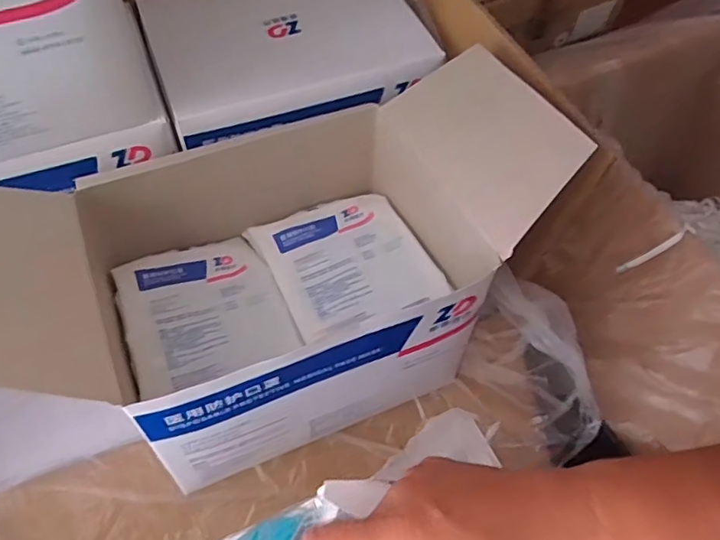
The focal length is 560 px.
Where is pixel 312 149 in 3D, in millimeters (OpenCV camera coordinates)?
(-45, -113, 520)

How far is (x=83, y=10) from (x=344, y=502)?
0.35m

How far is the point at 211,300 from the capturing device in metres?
0.46

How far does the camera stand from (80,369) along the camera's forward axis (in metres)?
0.32

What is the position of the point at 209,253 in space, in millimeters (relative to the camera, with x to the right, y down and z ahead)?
(-140, -15, 505)

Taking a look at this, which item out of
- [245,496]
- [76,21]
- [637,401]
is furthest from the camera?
[637,401]

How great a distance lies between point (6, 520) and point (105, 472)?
0.08m

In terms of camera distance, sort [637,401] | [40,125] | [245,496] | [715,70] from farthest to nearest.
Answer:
[715,70]
[637,401]
[245,496]
[40,125]

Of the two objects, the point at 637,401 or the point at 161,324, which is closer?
the point at 161,324

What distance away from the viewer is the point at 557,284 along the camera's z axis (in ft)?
2.16

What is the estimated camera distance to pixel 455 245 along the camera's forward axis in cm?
44.5

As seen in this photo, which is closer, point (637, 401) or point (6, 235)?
point (6, 235)

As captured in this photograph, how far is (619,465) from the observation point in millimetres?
244

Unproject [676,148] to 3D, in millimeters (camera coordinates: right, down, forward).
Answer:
(566, -219, 1037)

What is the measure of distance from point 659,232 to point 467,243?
326 millimetres

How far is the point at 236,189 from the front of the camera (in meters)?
0.51

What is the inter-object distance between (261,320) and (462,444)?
19.1cm

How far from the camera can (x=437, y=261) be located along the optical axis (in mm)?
484

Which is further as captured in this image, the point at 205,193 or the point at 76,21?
the point at 205,193

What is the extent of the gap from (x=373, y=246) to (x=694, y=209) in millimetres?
815

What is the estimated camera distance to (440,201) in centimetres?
44.6

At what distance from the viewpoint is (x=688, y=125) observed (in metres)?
0.99

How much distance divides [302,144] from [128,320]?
220 mm
